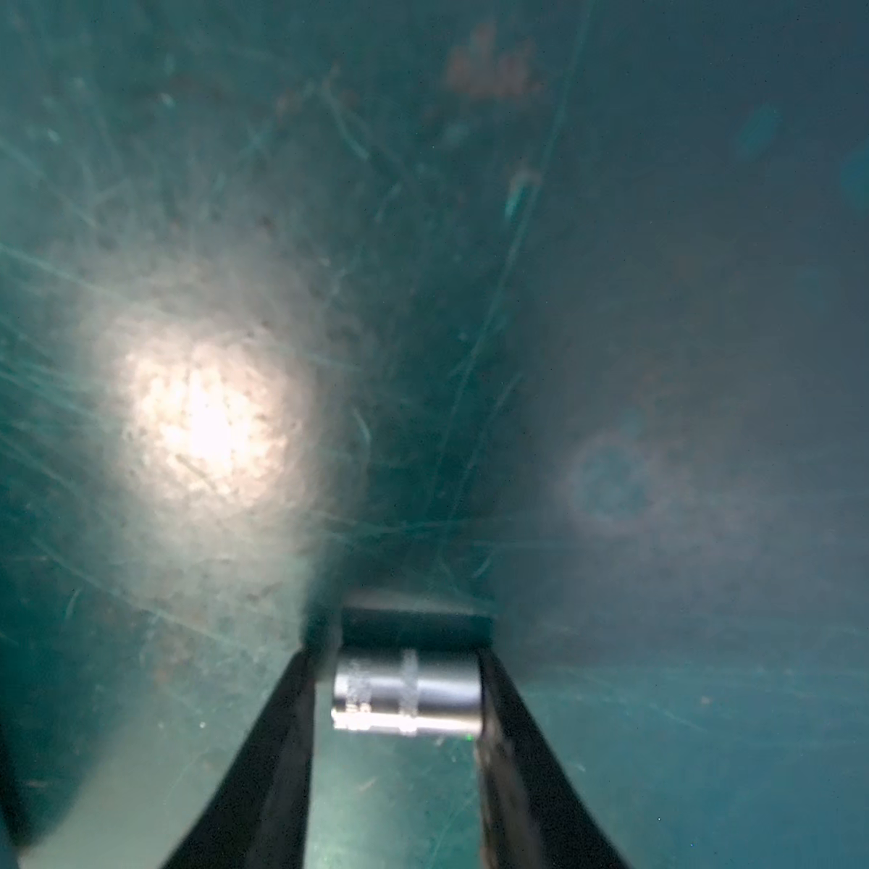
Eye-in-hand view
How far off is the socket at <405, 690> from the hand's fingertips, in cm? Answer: Something like 1.3 centimetres.
